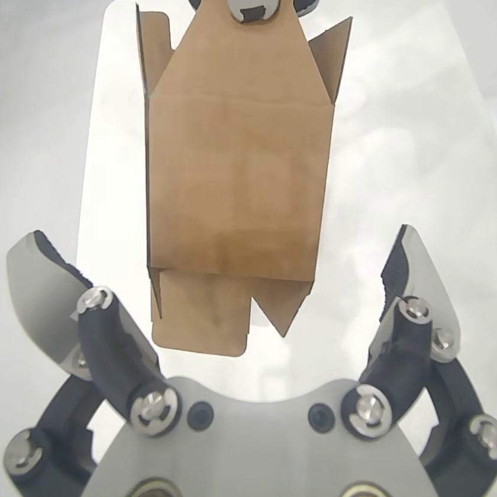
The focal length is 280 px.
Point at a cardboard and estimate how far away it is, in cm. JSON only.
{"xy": [241, 106], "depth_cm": 11.7}
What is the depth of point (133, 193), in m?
0.410
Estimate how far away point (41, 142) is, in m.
1.266
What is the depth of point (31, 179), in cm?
122.3
